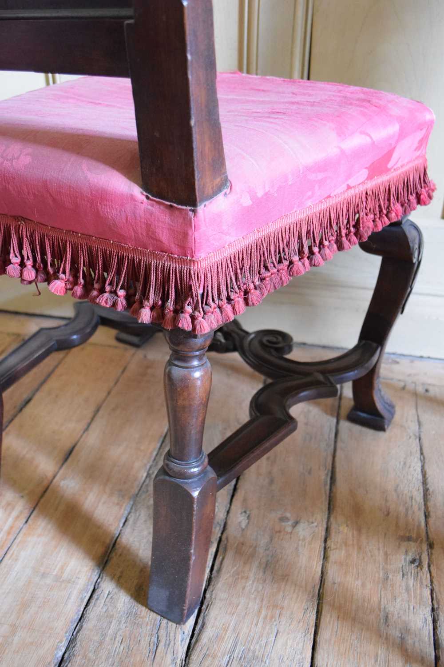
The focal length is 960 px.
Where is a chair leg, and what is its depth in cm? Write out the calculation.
Pixel: (184, 484)
Edge pixels: (176, 621), (190, 335)
Size in pixels = √((190 - 176)² + (621 - 335)²) = 286 px
Actual size ≈ 29.4 cm
Distance from the camera = focal length · actual size / size in pixels = 960 · 29.4 / 286 = 98.7 cm
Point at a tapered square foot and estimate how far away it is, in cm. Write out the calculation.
Pixel: (181, 544)
Edge pixels: (173, 622), (189, 480)
Size in pixels = √((189 - 173)² + (622 - 480)²) = 143 px
Actual size ≈ 15.1 cm
Distance from the camera = focal length · actual size / size in pixels = 960 · 15.1 / 143 = 101.4 cm
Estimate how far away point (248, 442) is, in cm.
107.6
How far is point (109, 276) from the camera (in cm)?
87.1
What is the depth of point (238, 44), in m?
1.368
